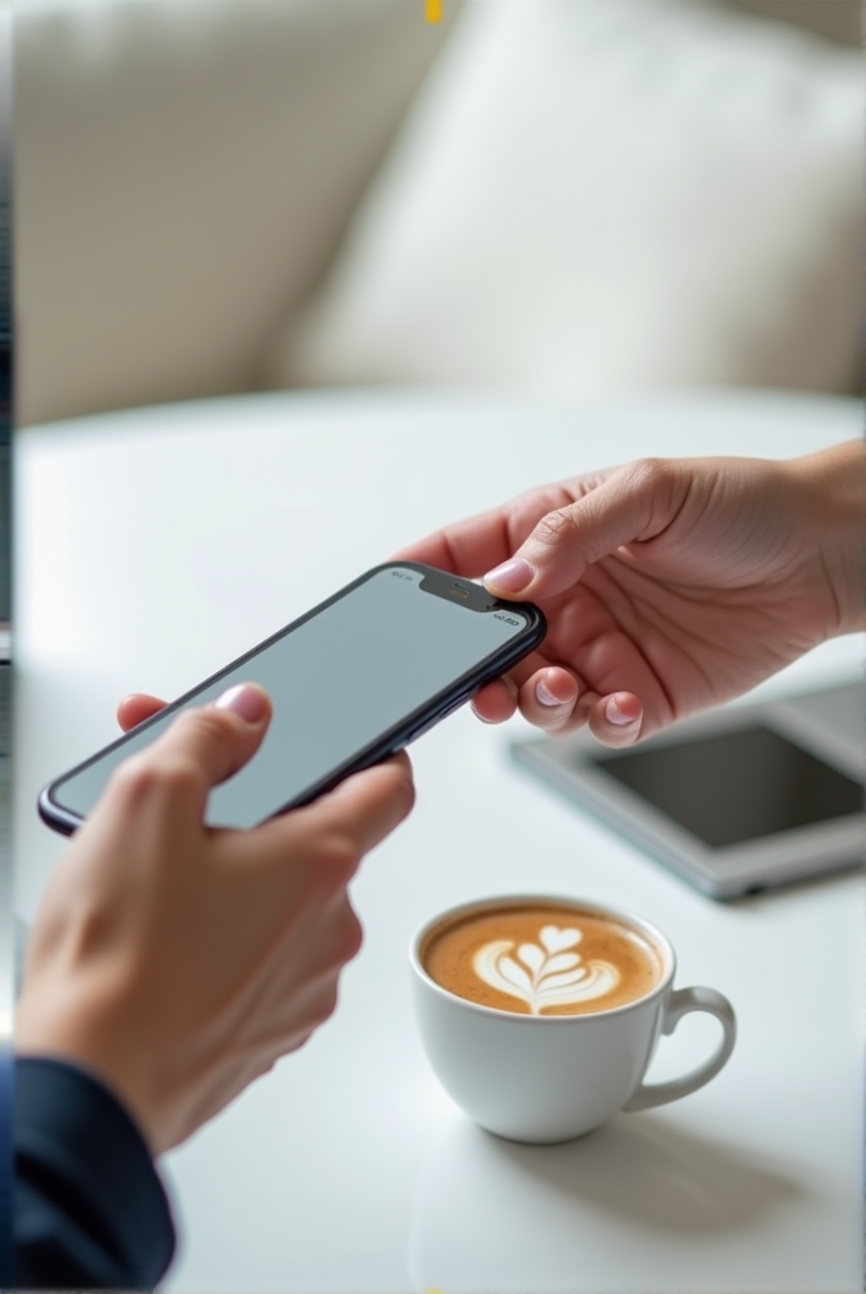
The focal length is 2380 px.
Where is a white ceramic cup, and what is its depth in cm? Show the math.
Location: (562, 1047)
Opposite edges: (424, 1045), (732, 1045)
Span in the image = 732 - 424 = 308 px
True span ≈ 9.1 cm
Distance = focal length · true span / span in the image = 2380 · 9.1 / 308 = 70.3 cm
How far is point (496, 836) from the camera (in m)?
0.912
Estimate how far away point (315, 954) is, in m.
0.634
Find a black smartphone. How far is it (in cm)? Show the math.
Location: (338, 690)
Opposite edges: (51, 825), (532, 604)
Span in the image = √((532 - 51)² + (825 - 604)²) = 529 px
True span ≈ 15.9 cm
Distance = focal length · true span / span in the image = 2380 · 15.9 / 529 = 71.5 cm
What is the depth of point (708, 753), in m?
0.953
